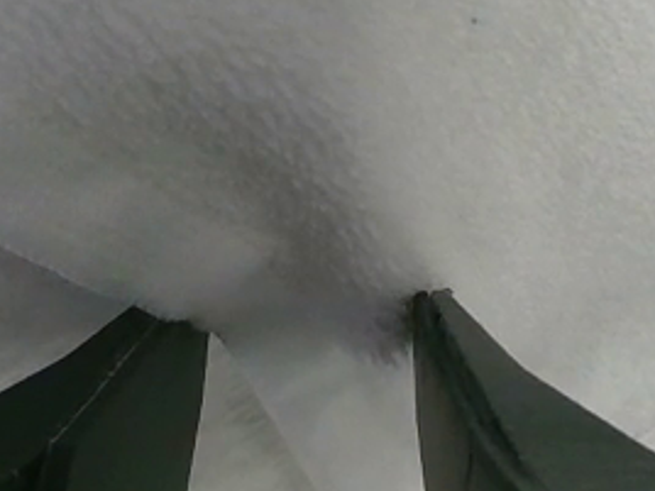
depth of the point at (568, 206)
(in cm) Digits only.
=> 16.6
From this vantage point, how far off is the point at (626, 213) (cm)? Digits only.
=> 17.2
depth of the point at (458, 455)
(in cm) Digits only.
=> 9.6
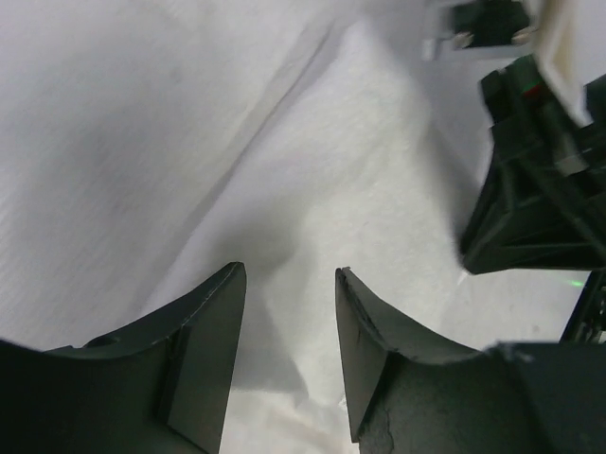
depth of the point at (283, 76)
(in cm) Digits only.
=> 17.3
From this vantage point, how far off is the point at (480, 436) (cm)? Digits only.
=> 3.6
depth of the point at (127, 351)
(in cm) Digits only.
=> 6.6
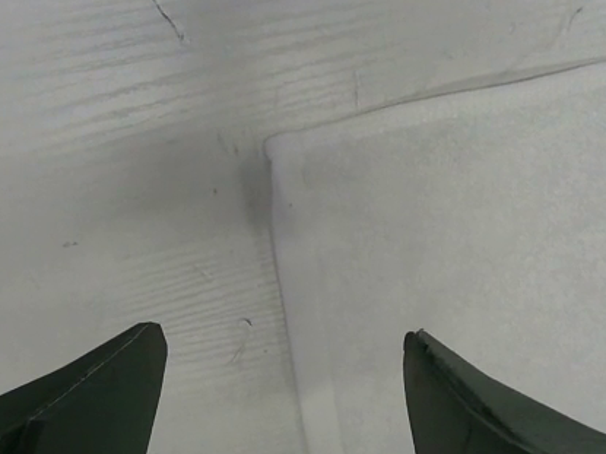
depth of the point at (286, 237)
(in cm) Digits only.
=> 22.5
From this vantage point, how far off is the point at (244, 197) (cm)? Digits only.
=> 21.9
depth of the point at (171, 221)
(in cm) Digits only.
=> 21.8
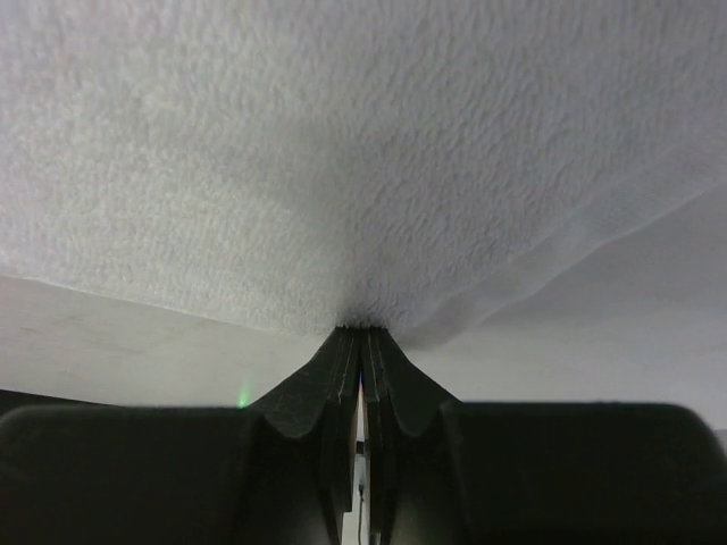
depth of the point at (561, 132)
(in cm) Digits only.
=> 7.4
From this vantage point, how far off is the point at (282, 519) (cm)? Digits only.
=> 3.6
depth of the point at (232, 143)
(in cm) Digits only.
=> 7.9
